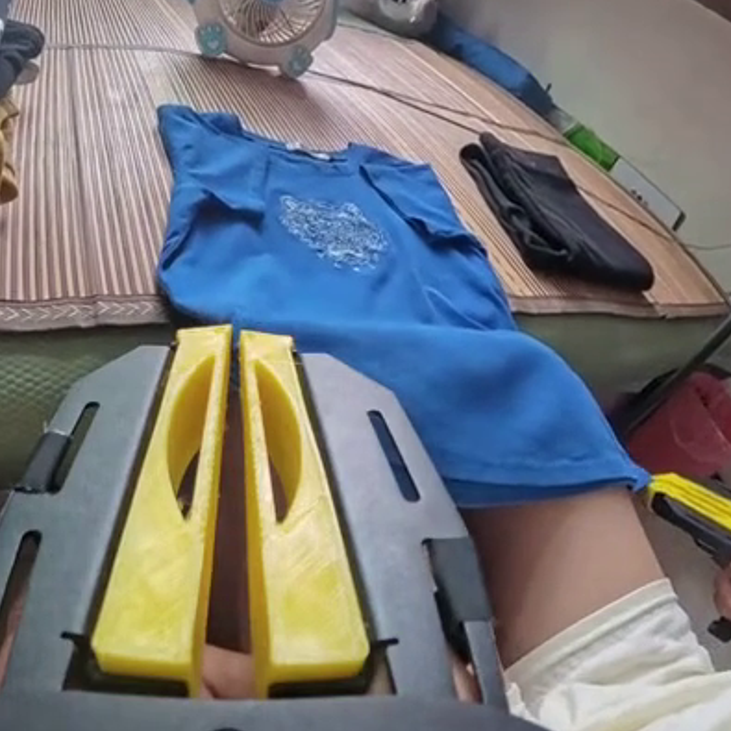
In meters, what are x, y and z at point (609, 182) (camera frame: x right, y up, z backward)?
(0.817, 0.576, -1.584)

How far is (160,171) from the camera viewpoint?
60.9 cm

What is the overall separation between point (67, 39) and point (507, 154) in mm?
944

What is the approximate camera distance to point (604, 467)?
499 mm

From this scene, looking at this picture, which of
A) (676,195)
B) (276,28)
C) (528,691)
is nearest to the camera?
(528,691)

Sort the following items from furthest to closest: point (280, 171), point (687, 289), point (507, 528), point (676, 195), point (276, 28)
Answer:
point (676, 195), point (687, 289), point (276, 28), point (280, 171), point (507, 528)

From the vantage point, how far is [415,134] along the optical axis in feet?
3.56

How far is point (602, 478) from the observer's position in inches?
19.39

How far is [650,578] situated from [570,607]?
0.10 metres

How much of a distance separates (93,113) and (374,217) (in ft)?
1.47

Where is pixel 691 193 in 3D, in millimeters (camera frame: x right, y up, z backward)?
(1178, 580, -1641)

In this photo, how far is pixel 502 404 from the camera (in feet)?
1.67

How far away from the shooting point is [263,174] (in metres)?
0.70

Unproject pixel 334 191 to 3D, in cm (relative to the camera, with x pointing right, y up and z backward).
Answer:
(-4.1, 26.2, -76.5)

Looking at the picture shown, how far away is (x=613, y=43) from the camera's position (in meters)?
1.72

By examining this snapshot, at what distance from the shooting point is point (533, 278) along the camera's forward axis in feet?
2.81

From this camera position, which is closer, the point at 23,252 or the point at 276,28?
the point at 23,252

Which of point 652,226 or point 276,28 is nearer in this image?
point 276,28

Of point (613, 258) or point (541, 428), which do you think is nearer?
point (541, 428)

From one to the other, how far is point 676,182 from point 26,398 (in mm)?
2038

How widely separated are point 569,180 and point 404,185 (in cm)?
51.7

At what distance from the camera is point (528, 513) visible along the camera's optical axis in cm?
48.7

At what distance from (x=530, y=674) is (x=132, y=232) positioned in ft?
1.94
